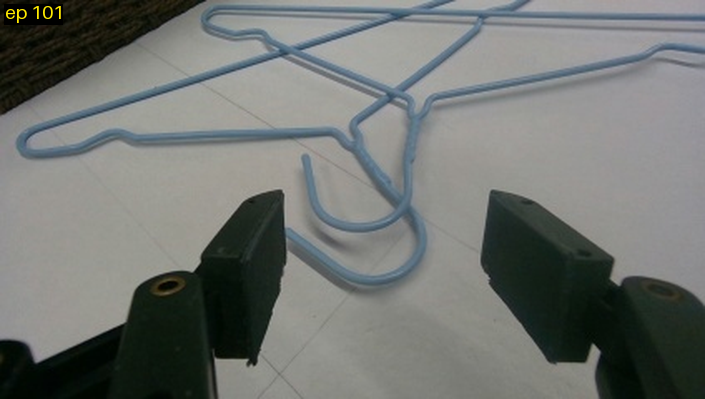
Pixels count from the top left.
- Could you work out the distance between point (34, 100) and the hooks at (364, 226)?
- 271 mm
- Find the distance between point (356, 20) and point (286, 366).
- 254 mm
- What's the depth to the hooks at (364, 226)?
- 171 mm
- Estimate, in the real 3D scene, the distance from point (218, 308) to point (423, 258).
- 109 mm
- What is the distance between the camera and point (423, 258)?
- 161 mm
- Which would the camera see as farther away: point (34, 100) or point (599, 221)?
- point (34, 100)
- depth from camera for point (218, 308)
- 69 mm
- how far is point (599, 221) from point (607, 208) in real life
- 10 mm
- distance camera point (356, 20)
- 286 mm
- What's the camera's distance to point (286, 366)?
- 141 mm
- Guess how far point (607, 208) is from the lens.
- 167 mm
